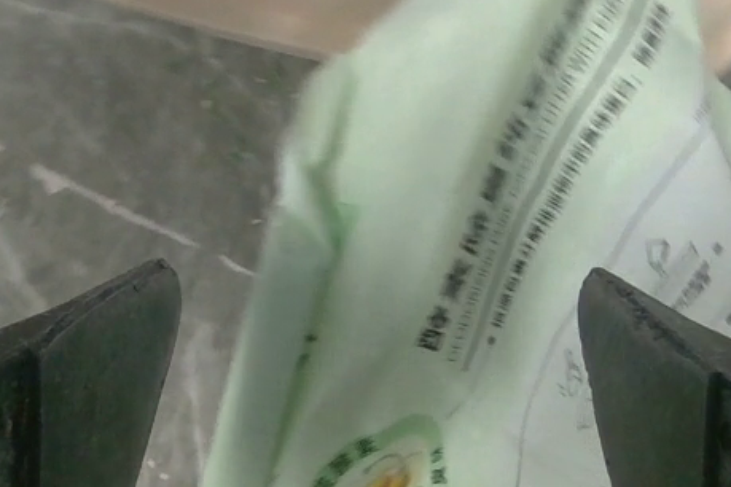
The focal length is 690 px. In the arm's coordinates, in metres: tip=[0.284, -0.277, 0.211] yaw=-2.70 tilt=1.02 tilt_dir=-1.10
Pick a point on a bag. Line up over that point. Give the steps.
Bag: at (523, 147)
Spot straight below the gripper: (385, 280)
Offset right in the picture ≈ 0.035 m
Offset up in the picture ≈ 0.035 m
Picture right, in the arm's axes = (cos(yaw), sin(yaw)) = (cos(-2.70), sin(-2.70)) = (-0.904, -0.427)
Picture up, in the arm's axes = (-sin(yaw), cos(yaw)) = (0.427, -0.904)
Move = offset right * picture right + offset up * picture up = 0.035 * (-0.904, -0.427) + 0.035 * (0.427, -0.904) = (-0.017, -0.047) m
Goal = tip + move = (0.284, -0.277) + (-0.017, -0.047) = (0.267, -0.324) m
Length of the move = sqrt((-0.017)^2 + (-0.047)^2) = 0.050 m
Lined up before the move (within 0.02 m)? 0.050 >= 0.02, so no
